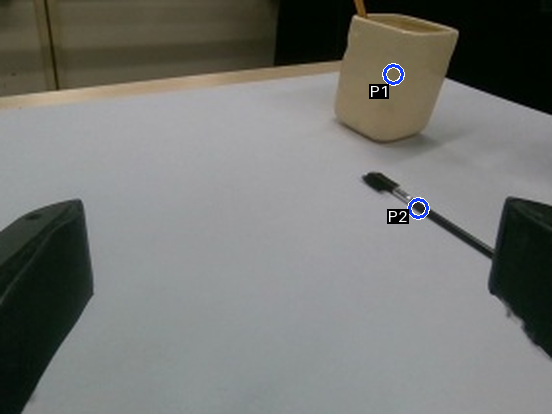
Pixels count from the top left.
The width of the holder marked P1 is 10.0 cm.
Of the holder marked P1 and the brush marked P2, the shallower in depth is the brush.
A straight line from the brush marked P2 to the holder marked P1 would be 13.5 cm long.
